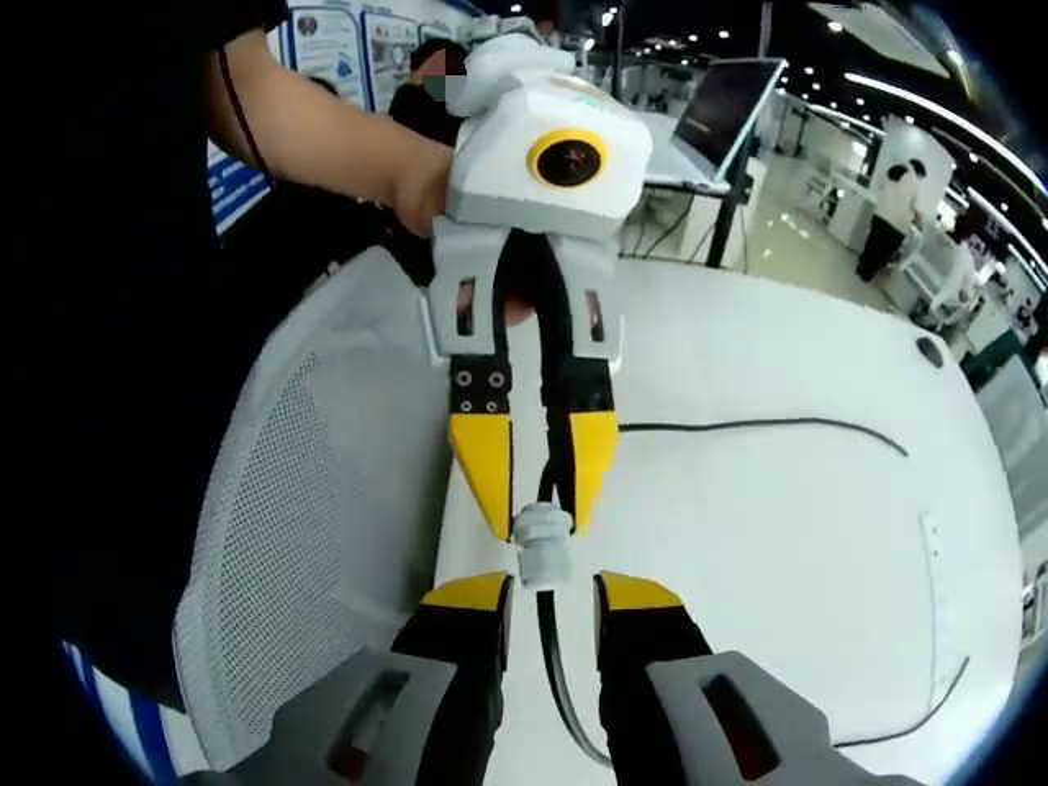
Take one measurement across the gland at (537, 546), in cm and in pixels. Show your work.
True size ~ 1.8 cm
Endpoints: (516, 546), (569, 546)
Apparent size = 569 - 516 = 53 px
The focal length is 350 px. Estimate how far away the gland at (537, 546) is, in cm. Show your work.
Depth = focal length * true size / apparent size = 350 * 1.8 / 53 = 11.9 cm
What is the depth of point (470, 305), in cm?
12.5
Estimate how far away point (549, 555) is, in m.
0.11
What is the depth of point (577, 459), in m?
0.12
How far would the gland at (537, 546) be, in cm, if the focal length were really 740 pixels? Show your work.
Depth = focal length * true size / apparent size = 740 * 1.8 / 53 = 25.1 cm
